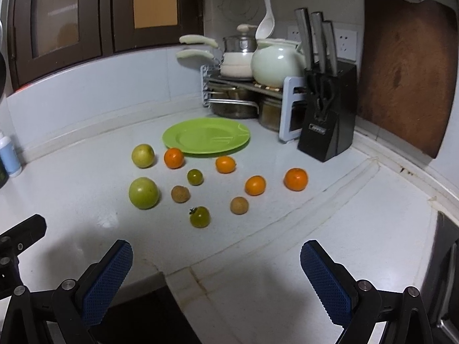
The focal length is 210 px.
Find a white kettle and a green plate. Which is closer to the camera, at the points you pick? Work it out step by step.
White kettle: at (277, 62), depth ≈ 41.0 cm
Green plate: at (206, 135), depth ≈ 53.1 cm
Depths: 41.0 < 53.1
Closer: white kettle
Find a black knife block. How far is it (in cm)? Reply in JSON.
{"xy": [328, 111], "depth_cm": 37.0}
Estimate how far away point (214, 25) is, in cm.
61.3
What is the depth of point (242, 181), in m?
0.369
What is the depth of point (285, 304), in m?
0.187
